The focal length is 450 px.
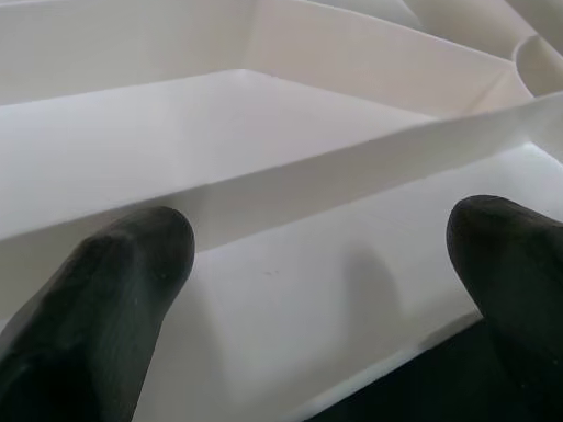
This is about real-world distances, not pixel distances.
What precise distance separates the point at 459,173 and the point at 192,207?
0.120m

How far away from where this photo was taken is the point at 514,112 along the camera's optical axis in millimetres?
186

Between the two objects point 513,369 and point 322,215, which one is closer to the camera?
point 513,369

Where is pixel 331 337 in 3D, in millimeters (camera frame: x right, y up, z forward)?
(14, -35, 126)

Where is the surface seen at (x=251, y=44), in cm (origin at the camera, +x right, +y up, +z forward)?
(-1.2, 6.8, 17.8)

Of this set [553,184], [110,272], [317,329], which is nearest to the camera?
[110,272]

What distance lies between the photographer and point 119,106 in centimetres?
15.3

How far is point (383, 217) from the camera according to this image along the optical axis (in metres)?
0.158

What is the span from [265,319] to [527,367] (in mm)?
69

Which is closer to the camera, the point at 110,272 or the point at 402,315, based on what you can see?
the point at 110,272

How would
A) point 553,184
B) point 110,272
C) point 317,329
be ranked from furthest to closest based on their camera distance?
point 553,184, point 317,329, point 110,272

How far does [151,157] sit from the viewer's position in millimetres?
144

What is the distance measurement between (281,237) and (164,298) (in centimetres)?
6.1

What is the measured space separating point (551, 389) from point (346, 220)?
89 millimetres

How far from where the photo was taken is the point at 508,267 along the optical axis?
0.258 feet

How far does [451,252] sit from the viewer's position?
0.347 ft

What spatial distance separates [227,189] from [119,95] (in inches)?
2.58

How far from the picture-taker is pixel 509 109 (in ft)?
0.601

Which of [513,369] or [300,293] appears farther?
[300,293]

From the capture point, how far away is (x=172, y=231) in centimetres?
9.1

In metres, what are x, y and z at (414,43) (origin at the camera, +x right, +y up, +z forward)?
(0.058, 0.073, 0.190)

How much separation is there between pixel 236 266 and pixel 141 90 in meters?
0.076

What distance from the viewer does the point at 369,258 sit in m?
0.147
